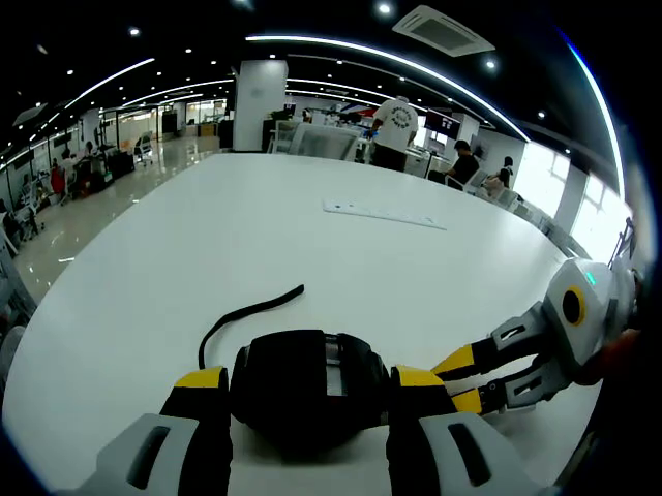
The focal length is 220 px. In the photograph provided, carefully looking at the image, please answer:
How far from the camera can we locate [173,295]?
19.8 cm

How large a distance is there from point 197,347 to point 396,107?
10.069ft

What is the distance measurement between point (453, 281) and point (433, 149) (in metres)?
3.836

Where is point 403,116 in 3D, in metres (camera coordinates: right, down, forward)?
(1.076, -1.854, 2.224)

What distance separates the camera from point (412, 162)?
10.507 ft

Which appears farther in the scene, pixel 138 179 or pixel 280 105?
pixel 280 105

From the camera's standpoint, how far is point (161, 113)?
12.861ft

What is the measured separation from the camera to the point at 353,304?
0.753 ft

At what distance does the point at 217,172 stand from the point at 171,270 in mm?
446

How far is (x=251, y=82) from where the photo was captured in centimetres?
379.8

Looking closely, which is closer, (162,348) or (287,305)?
(162,348)

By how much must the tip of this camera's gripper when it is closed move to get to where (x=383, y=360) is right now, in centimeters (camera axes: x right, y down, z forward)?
(5.3, 3.0, 6.2)

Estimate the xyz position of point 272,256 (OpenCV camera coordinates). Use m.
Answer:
(-0.060, -0.005, 0.276)

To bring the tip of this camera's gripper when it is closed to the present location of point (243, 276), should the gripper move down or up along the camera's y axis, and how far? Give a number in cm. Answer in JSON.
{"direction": "up", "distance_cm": 4.1}

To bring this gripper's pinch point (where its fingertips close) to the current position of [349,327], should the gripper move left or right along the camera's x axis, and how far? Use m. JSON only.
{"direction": "right", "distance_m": 0.025}

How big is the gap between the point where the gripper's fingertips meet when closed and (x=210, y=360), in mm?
104

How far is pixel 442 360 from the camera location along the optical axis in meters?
0.180

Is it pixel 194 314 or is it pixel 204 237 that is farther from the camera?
pixel 204 237

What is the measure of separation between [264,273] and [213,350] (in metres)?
0.111

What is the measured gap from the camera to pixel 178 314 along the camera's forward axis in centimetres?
18.1

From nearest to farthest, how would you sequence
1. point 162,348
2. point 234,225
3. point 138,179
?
point 162,348, point 234,225, point 138,179

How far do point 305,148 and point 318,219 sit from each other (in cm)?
81.6

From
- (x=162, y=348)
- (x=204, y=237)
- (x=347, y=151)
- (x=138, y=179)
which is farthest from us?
(x=138, y=179)

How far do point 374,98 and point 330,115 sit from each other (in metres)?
1.794

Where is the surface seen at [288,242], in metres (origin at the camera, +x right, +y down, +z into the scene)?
(-0.045, -0.026, 0.308)

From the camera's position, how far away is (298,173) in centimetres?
61.2

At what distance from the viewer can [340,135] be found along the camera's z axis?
1.070 m
